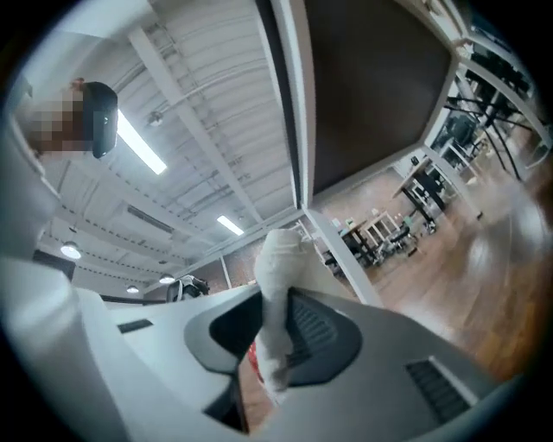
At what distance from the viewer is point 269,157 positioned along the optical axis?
2.891 meters

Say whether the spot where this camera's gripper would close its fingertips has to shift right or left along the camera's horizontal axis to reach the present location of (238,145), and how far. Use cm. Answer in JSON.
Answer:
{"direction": "left", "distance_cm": 73.9}

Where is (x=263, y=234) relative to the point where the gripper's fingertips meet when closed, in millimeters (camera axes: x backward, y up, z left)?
(-4543, -497, 423)

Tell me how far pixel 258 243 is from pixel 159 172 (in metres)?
3.659

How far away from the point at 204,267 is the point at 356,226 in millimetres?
5158

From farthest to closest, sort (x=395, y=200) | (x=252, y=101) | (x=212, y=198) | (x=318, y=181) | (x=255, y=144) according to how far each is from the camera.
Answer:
(x=395, y=200), (x=212, y=198), (x=255, y=144), (x=252, y=101), (x=318, y=181)

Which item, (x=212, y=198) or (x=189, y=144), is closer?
(x=189, y=144)

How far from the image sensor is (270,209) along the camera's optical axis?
4609 mm

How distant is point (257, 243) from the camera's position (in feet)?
15.117

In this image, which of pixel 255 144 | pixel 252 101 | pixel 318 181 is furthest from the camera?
pixel 255 144

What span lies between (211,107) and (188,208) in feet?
7.745

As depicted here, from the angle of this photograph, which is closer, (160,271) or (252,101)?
(252,101)

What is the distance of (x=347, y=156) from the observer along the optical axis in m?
0.449

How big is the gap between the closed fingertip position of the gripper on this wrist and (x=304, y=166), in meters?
0.334

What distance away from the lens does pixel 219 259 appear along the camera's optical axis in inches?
179.76

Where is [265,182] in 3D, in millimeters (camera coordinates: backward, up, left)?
(-3526, 1011, 283)

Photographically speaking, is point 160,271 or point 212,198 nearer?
point 212,198

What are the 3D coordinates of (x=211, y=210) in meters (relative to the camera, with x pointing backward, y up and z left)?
(-3.384, 0.245, 1.782)

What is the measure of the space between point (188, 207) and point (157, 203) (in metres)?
0.755

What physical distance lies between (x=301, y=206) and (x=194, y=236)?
3.863 meters

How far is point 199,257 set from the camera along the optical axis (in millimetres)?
4748

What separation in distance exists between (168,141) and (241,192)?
1.823 m

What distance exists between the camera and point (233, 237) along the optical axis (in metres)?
4.340

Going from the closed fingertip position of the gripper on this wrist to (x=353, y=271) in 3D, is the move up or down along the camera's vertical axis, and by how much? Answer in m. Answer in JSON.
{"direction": "down", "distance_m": 0.123}

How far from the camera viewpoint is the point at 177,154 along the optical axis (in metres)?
1.863

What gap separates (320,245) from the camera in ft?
13.347

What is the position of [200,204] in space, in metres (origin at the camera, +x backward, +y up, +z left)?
(-3.032, 0.379, 1.922)
